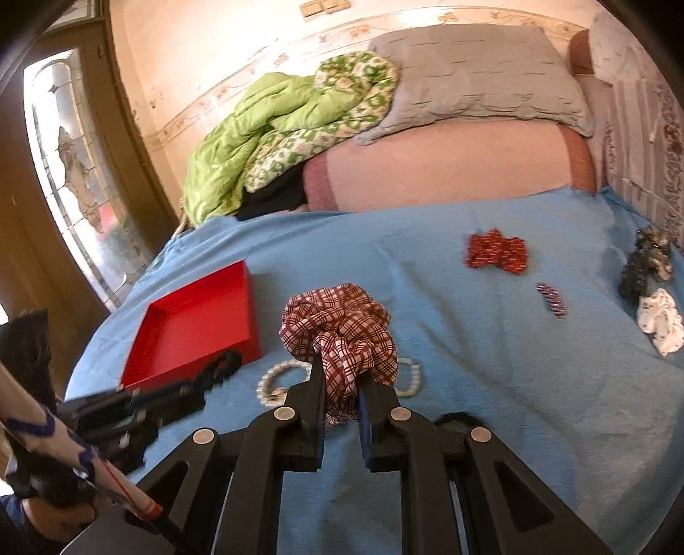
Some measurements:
pixel 293,489 camera depth: 166 millimetres
pixel 234,241 depth beyond pixel 553,341: 435 millimetres
pixel 200,425 z-depth: 238 millimetres
pixel 231,190 or pixel 145,233 in front: pixel 231,190
point-to-point distance pixel 231,190–pixel 553,341: 881 millimetres
